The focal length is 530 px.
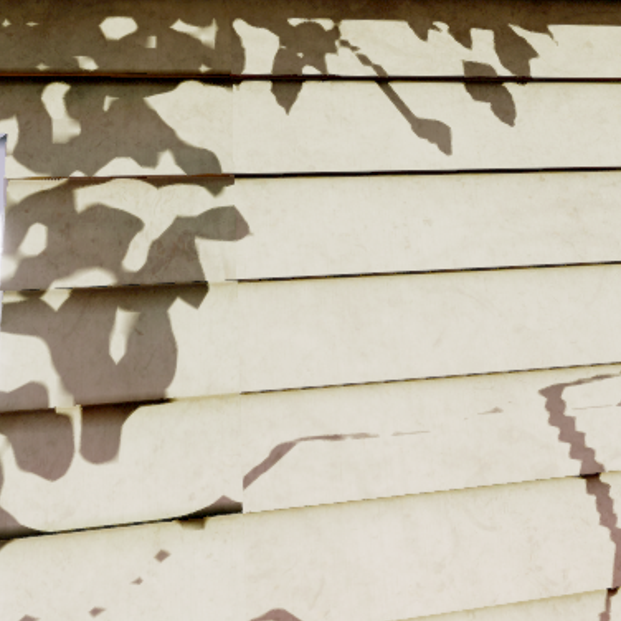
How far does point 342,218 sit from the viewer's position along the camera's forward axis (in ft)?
4.11

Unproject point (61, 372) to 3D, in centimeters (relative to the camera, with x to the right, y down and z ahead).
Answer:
(-52, 12, 121)

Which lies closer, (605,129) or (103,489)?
(103,489)

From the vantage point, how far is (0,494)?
120cm

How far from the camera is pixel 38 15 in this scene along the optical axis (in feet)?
4.03

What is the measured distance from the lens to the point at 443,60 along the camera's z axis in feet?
4.17

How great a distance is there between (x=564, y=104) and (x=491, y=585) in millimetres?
1184

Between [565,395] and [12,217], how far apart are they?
1.35 m

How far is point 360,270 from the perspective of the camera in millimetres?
1244

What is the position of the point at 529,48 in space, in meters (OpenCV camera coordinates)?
(0.59, -0.70, 1.29)

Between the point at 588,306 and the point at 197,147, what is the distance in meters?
1.04

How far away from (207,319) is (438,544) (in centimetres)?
72

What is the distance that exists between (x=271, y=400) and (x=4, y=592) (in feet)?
2.06

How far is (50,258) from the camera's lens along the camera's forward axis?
1.21m

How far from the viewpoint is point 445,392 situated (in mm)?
1262

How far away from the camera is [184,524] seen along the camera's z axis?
123 centimetres

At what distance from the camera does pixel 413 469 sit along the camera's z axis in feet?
4.08

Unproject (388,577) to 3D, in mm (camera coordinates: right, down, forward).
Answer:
(179, 570, 1236)

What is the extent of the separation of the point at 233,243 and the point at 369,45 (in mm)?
612

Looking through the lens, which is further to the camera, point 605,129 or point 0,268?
point 605,129
